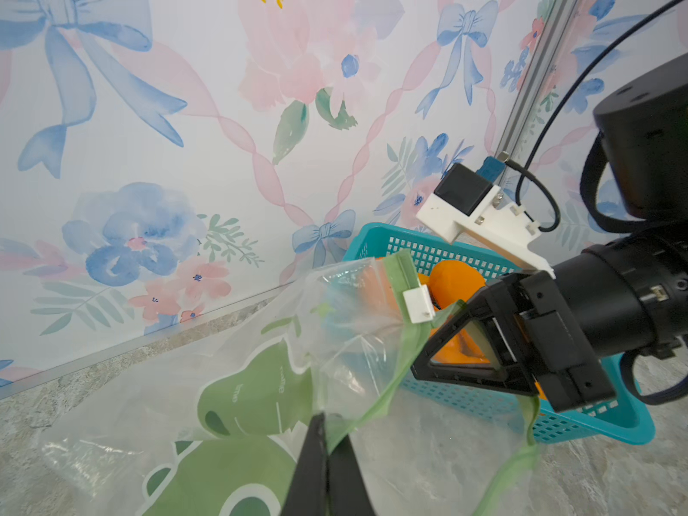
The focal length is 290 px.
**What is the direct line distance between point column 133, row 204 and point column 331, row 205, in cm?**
31.0 centimetres

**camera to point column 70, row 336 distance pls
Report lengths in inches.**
14.9 inches

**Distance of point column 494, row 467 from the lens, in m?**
0.343 metres

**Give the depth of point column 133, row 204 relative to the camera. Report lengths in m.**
0.348 metres

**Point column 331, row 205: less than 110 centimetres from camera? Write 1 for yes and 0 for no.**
1

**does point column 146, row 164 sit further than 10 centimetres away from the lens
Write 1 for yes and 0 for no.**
1

